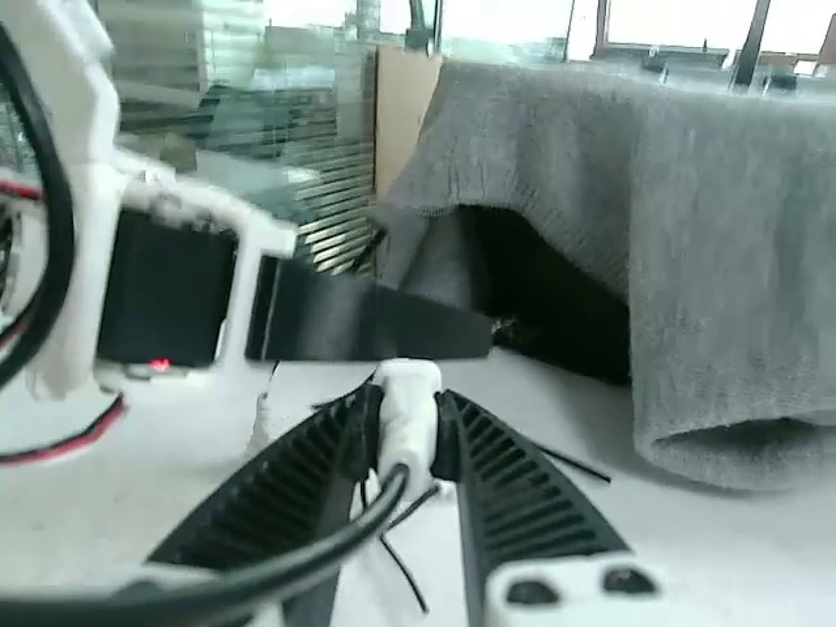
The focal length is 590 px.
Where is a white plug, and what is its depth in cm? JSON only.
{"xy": [410, 382], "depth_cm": 13.0}
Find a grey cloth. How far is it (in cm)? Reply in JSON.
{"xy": [689, 195], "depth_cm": 35.1}
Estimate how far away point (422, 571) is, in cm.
31.6
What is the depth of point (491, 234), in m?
0.54
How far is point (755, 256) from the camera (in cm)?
33.1
